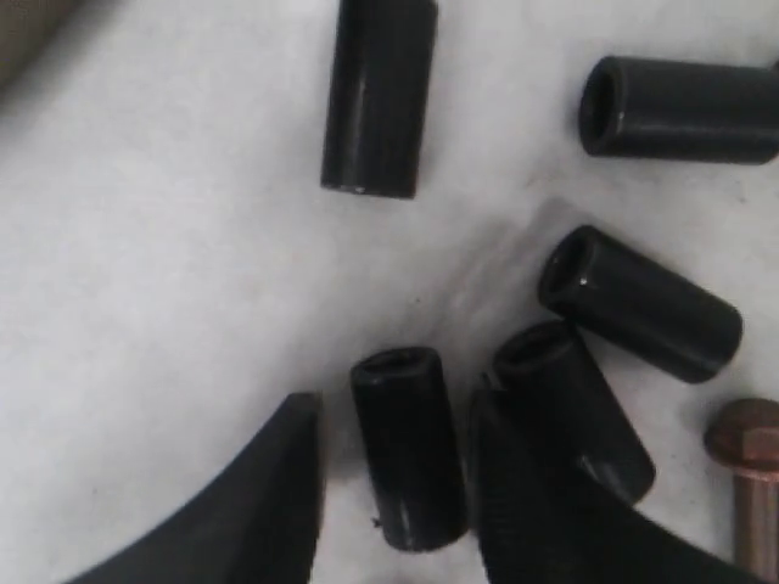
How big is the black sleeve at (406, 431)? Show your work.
Actual span ≈ 3.8 cm
Edge pixels: (392, 350), (428, 551)
Apparent span = √((428 − 392)² + (551 − 350)²) = 204 px
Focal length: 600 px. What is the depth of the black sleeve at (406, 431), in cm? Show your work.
Distance = focal length × actual span ÷ apparent span = 600 × 3.8 ÷ 204 = 11.2 cm
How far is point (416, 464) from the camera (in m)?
0.113
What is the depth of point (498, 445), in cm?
9.4
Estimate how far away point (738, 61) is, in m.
0.129
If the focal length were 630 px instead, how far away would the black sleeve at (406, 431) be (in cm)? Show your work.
Distance = focal length × actual span ÷ apparent span = 630 × 3.8 ÷ 204 = 11.7 cm
